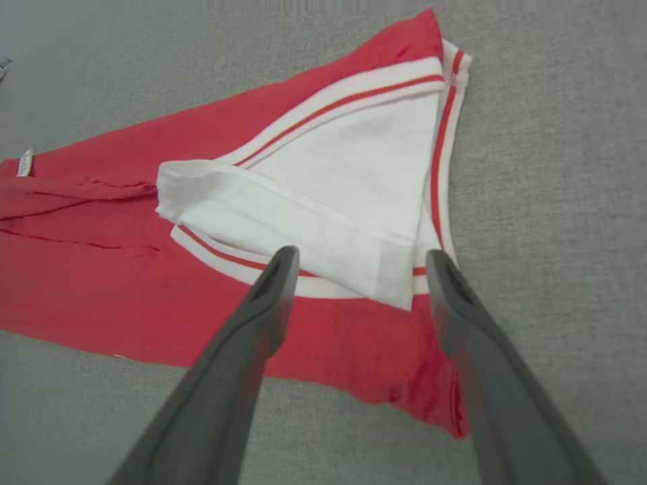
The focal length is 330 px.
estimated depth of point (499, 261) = 132mm
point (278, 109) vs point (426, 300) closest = Point (426, 300)
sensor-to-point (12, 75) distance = 457mm
